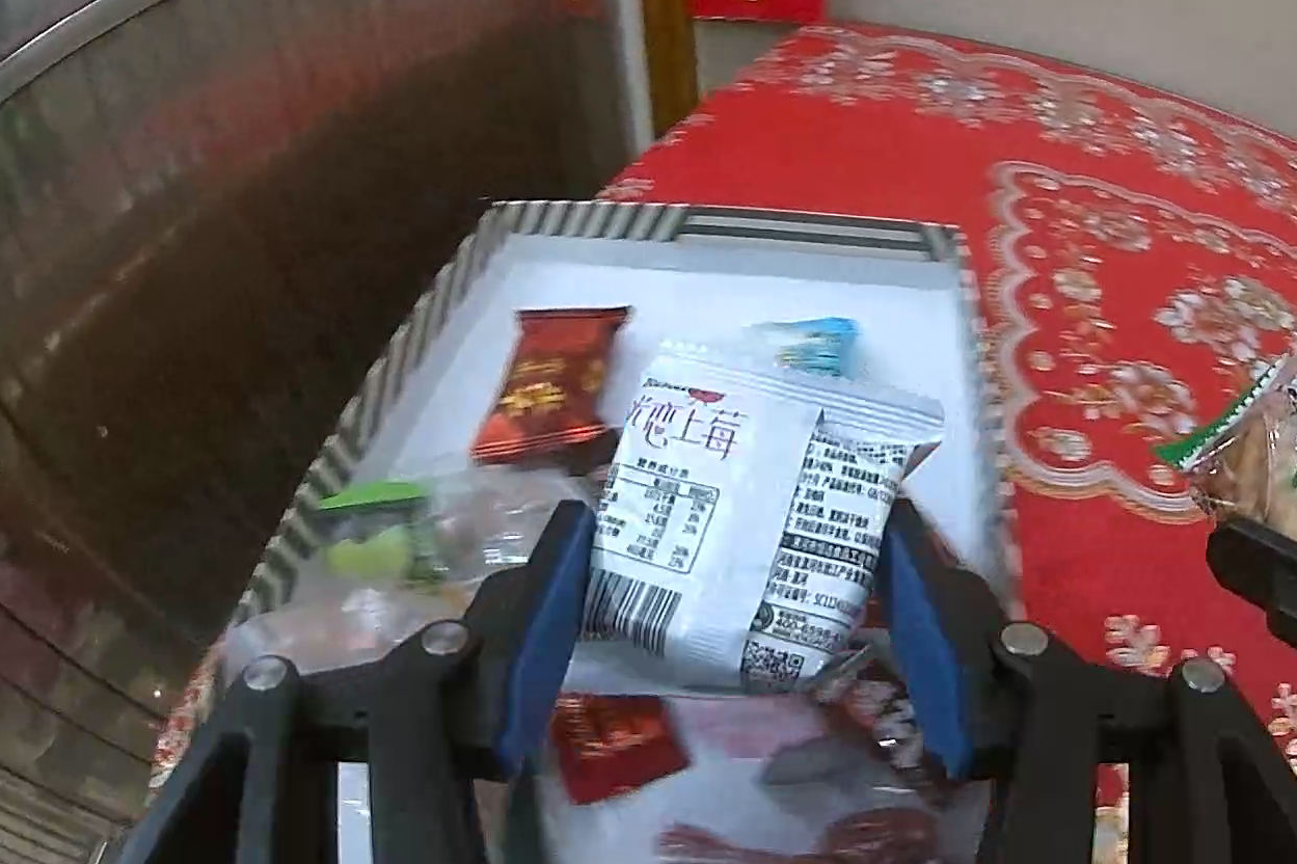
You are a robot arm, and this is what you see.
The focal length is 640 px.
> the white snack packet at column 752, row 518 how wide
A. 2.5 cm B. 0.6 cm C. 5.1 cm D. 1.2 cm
C
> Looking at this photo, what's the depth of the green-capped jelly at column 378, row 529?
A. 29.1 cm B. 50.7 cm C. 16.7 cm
C
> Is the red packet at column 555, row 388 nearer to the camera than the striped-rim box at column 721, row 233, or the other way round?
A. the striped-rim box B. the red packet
B
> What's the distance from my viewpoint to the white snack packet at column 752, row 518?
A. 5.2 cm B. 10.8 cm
B
